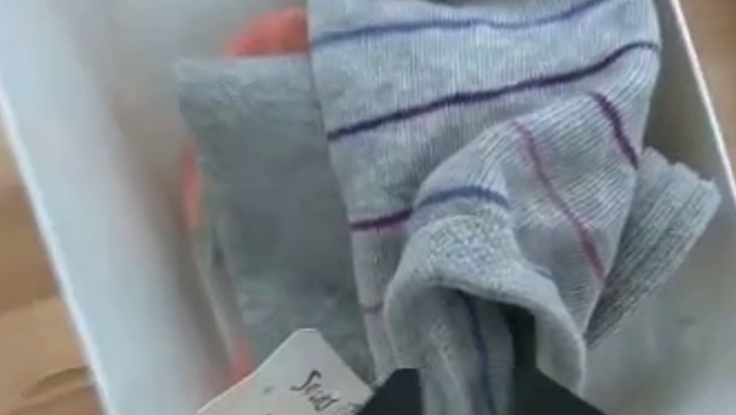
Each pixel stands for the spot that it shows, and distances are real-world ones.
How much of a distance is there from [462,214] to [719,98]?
127 mm

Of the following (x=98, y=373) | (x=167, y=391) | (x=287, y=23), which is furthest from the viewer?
(x=287, y=23)

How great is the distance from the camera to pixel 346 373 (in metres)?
0.174

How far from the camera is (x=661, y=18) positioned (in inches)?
6.62

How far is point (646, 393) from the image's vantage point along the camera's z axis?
19.8 cm

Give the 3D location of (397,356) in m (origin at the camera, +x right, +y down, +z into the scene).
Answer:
(0.006, 0.031, 0.146)

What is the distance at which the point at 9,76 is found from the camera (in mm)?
134

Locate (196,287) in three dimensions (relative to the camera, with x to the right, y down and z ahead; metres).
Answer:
(-0.048, 0.023, 0.202)

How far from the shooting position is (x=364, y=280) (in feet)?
0.517

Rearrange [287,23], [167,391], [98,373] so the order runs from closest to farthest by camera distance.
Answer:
1. [98,373]
2. [167,391]
3. [287,23]

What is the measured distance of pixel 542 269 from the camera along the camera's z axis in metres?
0.140

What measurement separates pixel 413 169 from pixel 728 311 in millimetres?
88

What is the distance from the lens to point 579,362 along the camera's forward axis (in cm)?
14.1

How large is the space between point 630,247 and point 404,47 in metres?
0.066

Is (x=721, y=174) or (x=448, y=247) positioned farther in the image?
(x=721, y=174)

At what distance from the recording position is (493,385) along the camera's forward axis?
5.62 inches

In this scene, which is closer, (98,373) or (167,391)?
(98,373)

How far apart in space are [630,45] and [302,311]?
9.5 cm

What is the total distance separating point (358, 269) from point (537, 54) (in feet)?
0.201

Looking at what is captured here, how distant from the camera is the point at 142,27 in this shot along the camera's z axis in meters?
0.211

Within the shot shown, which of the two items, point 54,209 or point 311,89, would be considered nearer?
point 54,209

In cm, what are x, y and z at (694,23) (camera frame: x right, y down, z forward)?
(10.1, -5.7, 22.2)

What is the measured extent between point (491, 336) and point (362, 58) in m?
0.067
